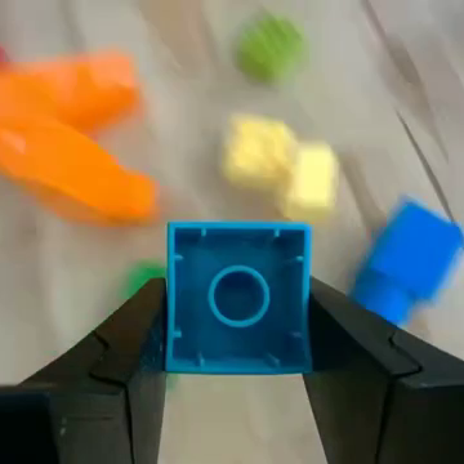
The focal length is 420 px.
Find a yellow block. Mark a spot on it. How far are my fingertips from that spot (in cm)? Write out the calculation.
Where the fingertips would meet: pixel (240, 301), depth ≈ 10.9 cm
Yellow block: pixel (308, 195), depth ≈ 20.2 cm
Ahead = object depth - fingertip depth = 20.2 - 10.9 = 9.3 cm
Right of the fingertips ≈ 4.2 cm
Down from the fingertips ≈ -3.5 cm
Distance = √(ahead² + right² + down²) = √(9.3² + 4.2² + (-3.5)²) = 10.8 cm
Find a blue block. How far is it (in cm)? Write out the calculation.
Position in the image: (236, 262)
Edge pixels: (239, 223), (239, 373)
Apparent size = 373 - 223 = 150 px
Actual size ≈ 3.1 cm
Depth = focal length · actual size / apparent size = 420 · 3.1 / 150 = 8.7 cm
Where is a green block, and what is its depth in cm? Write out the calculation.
Position in the image: (271, 43)
Edge pixels: (244, 72), (292, 24)
Apparent size = √((292 - 244)² + (72 - 24)²) = 68 px
Actual size ≈ 3.9 cm
Depth = focal length · actual size / apparent size = 420 · 3.9 / 68 = 24.1 cm
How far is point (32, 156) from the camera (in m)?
0.19
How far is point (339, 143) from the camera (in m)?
0.24
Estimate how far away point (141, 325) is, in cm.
7.7
